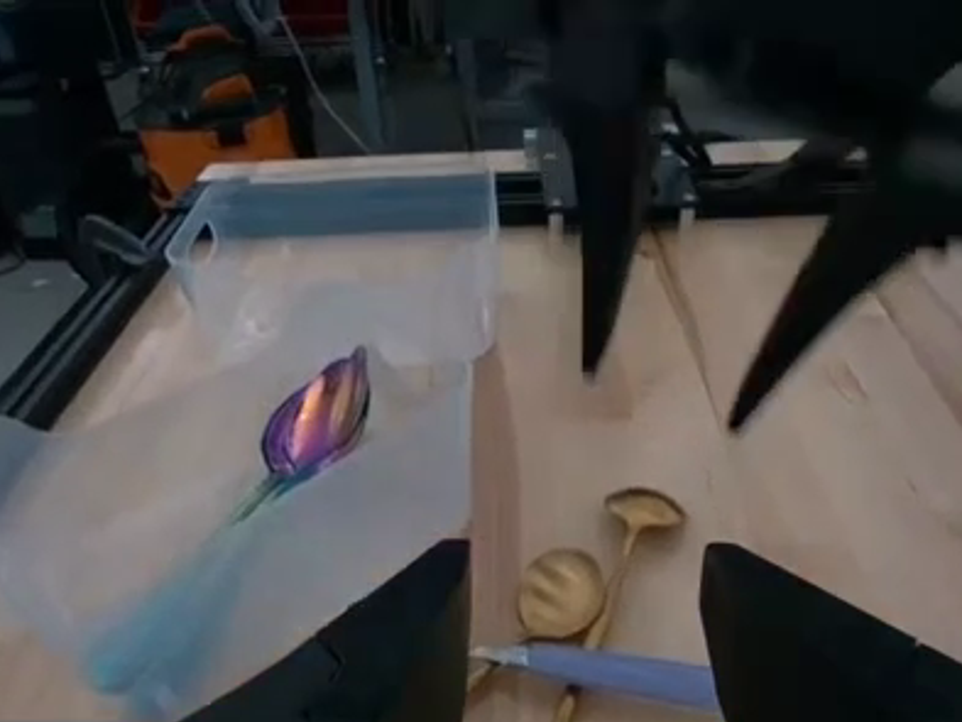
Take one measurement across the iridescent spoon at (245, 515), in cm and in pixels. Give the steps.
Physical size ≈ 19.5 cm
Edges: (106, 693), (366, 362)
Apparent size = √((366 − 106)² + (693 − 362)²) = 421 px
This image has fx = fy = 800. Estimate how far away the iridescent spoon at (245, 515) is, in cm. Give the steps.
Depth = focal length × physical size / apparent size = 800 × 19.5 / 421 = 37.1 cm
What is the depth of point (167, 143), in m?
2.434
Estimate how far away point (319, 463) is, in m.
0.401
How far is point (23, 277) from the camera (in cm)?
255.0
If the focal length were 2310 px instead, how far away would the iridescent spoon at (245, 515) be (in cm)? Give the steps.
Depth = focal length × physical size / apparent size = 2310 × 19.5 / 421 = 107.0 cm
